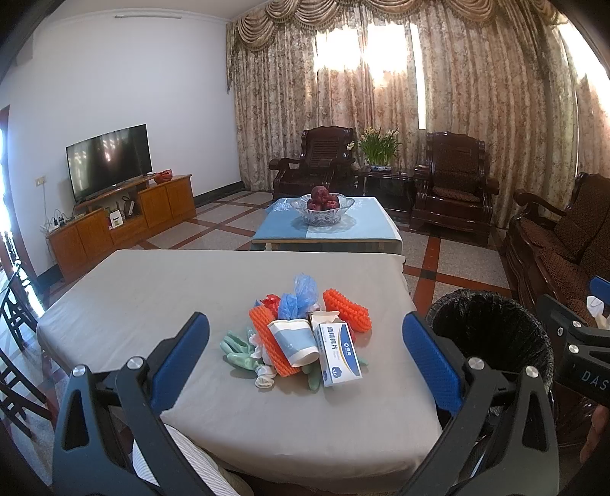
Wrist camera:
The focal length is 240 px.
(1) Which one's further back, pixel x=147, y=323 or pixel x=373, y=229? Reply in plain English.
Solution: Given pixel x=147, y=323 and pixel x=373, y=229, the farther one from the lens is pixel x=373, y=229.
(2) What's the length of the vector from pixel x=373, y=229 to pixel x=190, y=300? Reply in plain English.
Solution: Measured point to point, pixel x=373, y=229 and pixel x=190, y=300 are 71.5cm apart.
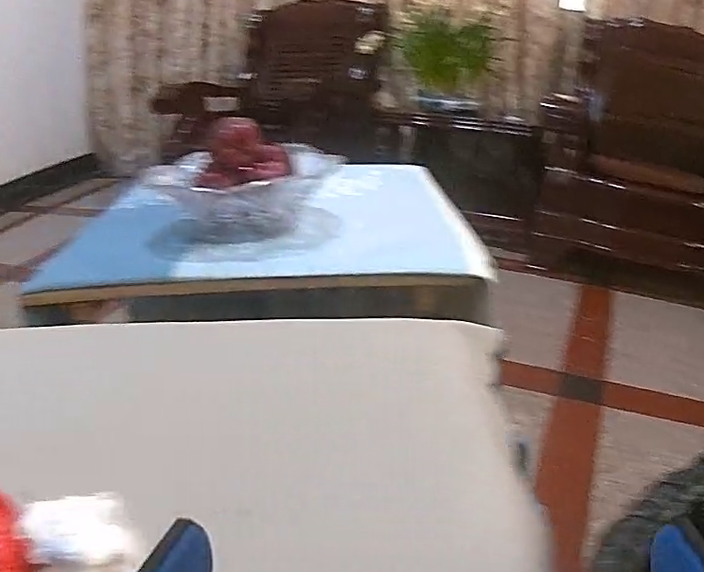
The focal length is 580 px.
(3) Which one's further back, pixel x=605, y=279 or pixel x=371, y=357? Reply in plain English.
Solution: Given pixel x=605, y=279 and pixel x=371, y=357, the farther one from the lens is pixel x=605, y=279.
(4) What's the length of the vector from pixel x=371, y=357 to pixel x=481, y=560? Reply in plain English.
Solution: Measured point to point, pixel x=371, y=357 and pixel x=481, y=560 are 21.5cm apart.
